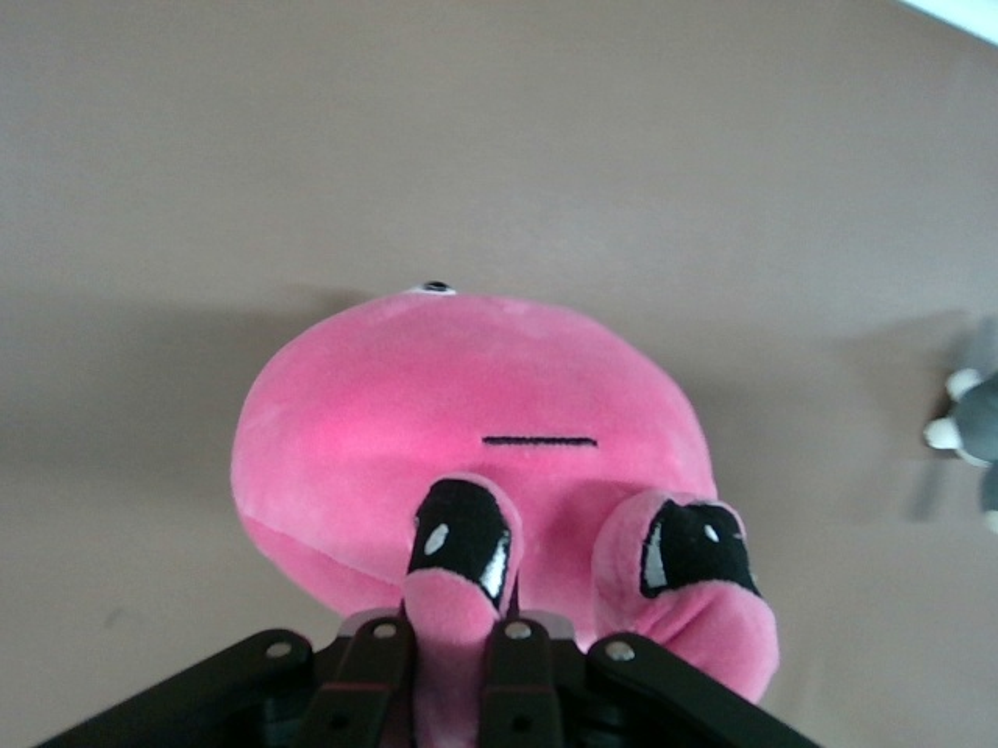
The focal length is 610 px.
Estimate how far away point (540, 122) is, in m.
0.534
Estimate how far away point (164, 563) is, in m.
0.493
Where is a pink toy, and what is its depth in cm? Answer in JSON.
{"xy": [490, 419], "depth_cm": 19.8}
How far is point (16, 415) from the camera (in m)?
0.438
